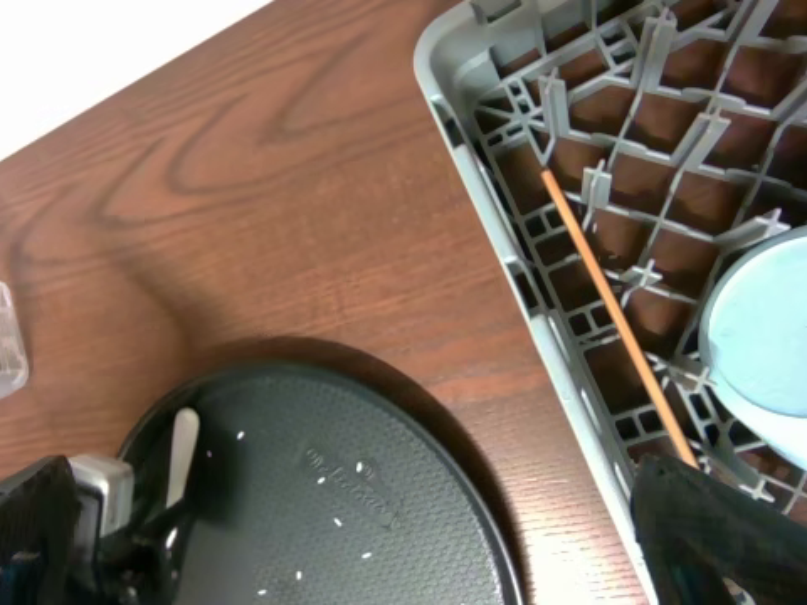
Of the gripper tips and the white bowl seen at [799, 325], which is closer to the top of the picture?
the white bowl seen at [799, 325]
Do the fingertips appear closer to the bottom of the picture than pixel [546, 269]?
yes
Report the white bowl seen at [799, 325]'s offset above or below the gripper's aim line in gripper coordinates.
34 millimetres down
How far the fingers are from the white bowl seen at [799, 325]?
233 millimetres
